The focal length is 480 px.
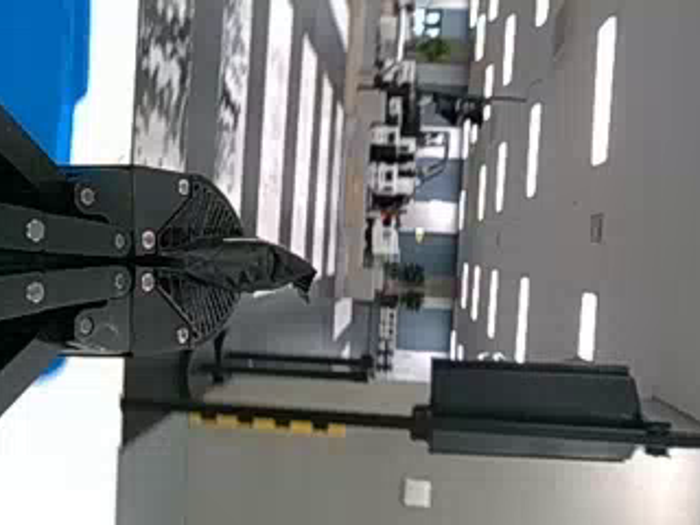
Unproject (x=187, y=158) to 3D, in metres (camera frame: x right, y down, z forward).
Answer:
(-0.728, -0.470, 2.198)

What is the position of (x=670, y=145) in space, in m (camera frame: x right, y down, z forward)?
(2.012, -0.737, 2.788)

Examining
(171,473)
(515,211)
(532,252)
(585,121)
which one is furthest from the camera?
(515,211)

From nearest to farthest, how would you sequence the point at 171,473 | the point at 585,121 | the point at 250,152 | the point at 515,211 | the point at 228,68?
the point at 171,473
the point at 228,68
the point at 250,152
the point at 585,121
the point at 515,211

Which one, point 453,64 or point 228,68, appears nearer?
point 228,68

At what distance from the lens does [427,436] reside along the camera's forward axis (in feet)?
4.968

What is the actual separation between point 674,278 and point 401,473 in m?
1.967

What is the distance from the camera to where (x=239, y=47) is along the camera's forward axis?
2.736 metres

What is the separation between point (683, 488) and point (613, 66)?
3197 millimetres

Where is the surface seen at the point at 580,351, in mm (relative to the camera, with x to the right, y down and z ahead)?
(2023, 779, 3982)

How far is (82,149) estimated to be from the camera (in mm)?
451

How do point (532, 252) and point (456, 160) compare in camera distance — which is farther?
point (456, 160)

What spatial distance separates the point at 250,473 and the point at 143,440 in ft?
1.892

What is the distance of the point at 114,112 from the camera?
498mm

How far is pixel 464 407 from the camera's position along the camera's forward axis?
1525 millimetres

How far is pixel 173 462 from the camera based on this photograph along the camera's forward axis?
7.154ft

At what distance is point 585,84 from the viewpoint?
4.254 meters

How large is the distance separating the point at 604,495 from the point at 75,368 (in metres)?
2.348

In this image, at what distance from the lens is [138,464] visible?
1.908 m

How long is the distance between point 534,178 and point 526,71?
5.733 feet

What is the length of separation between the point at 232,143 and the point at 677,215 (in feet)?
8.673

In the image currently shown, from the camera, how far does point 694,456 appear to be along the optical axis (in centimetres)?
201.5

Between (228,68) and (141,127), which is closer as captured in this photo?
(141,127)
